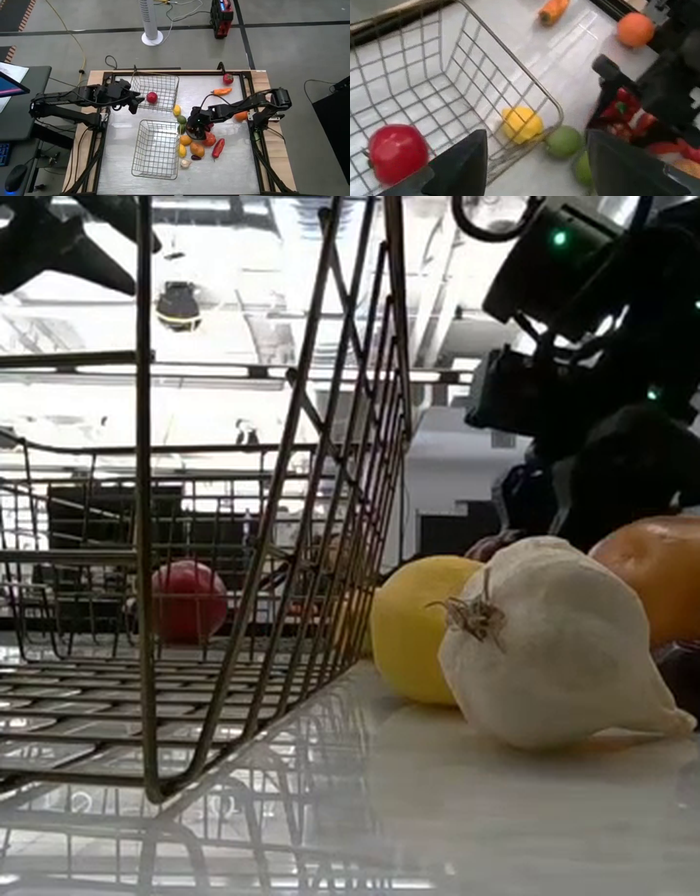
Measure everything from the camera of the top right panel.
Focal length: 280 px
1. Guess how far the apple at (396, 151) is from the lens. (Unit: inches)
11.4 inches
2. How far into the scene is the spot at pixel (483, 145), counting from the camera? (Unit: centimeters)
9.3 centimeters
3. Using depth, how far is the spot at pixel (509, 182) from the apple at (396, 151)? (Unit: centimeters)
16.4 centimeters
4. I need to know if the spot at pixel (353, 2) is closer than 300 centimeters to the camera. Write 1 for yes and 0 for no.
1
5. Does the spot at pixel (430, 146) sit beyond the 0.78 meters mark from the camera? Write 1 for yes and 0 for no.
0
